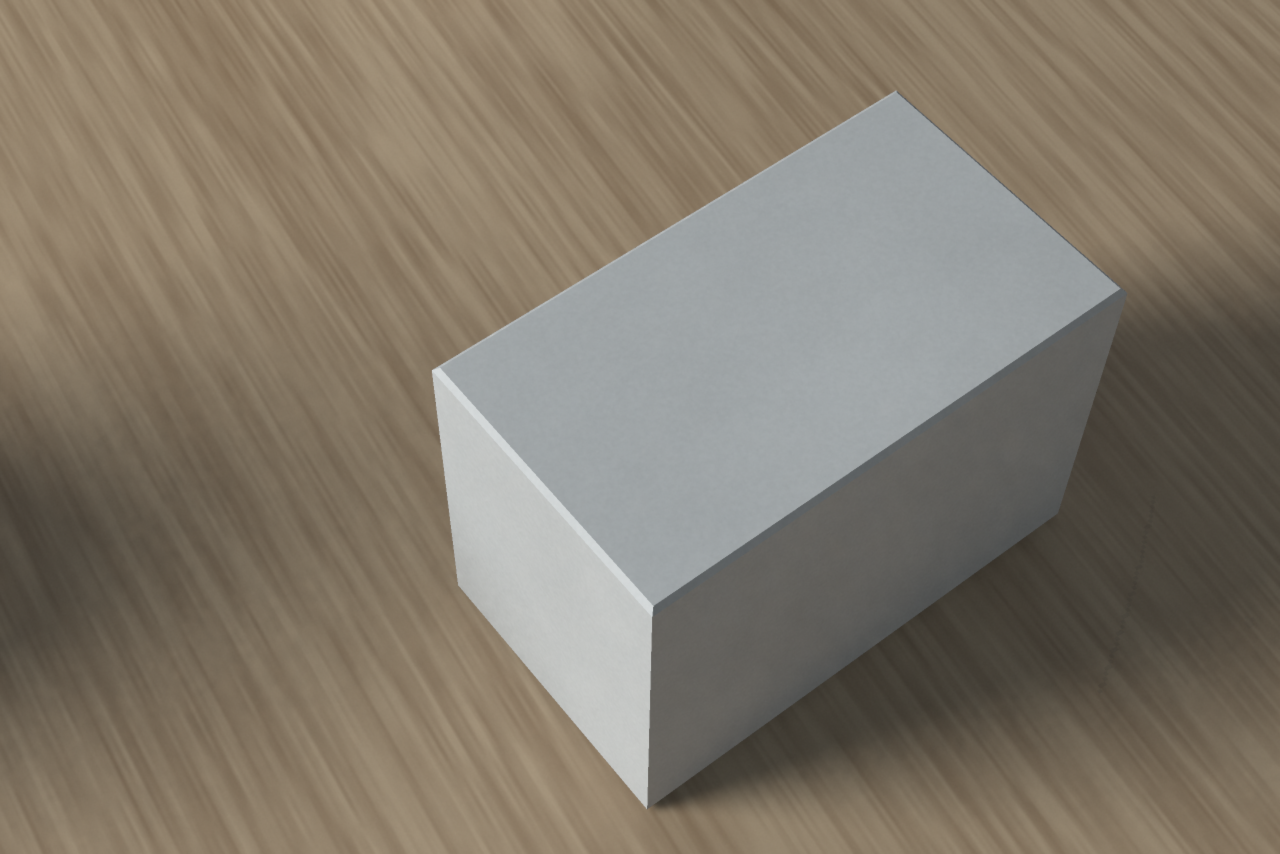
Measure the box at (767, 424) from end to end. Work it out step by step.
Real size ~ 10.0 cm
Endpoints: (491, 624), (1047, 223)
Size in pixels = sqrt((1047 - 491)**2 + (624 - 223)**2) = 686 px
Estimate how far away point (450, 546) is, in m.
0.336
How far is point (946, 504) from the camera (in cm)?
30.4
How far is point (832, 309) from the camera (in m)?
0.290
